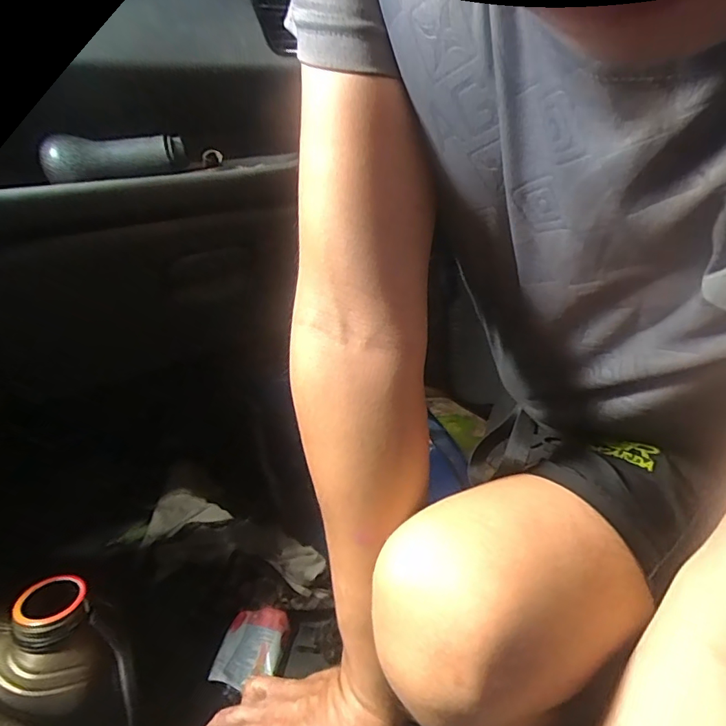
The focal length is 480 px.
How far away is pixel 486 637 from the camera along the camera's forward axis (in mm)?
218

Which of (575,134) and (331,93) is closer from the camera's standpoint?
(575,134)

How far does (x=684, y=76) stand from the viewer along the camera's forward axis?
14.2cm

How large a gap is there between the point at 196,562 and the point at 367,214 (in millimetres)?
639

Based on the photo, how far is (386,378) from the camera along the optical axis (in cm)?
27.6

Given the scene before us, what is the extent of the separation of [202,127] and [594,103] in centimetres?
34.3

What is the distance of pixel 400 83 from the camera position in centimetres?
23.2

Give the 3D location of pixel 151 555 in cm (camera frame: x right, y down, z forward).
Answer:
(-30.9, 28.2, 69.6)

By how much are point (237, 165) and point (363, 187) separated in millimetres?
243

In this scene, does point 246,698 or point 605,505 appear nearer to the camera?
point 605,505

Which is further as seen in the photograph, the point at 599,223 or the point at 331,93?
the point at 331,93

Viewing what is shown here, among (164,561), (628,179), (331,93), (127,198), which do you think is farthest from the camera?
(164,561)

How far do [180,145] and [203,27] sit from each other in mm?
98

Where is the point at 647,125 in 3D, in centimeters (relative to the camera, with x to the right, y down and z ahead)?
(9.5, -7.9, 15.8)

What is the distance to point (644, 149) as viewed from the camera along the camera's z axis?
0.532 ft

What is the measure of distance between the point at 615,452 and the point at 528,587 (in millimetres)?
157

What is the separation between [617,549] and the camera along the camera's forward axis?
26.0cm

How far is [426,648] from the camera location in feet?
0.751

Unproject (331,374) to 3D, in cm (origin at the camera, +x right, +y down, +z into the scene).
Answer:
(-1.9, 0.7, 28.1)

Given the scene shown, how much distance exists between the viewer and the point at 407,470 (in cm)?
29.3

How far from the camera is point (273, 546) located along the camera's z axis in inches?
27.18

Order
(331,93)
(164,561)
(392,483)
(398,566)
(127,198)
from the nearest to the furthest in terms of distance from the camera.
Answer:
(331,93) < (398,566) < (392,483) < (127,198) < (164,561)

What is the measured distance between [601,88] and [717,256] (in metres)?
0.077
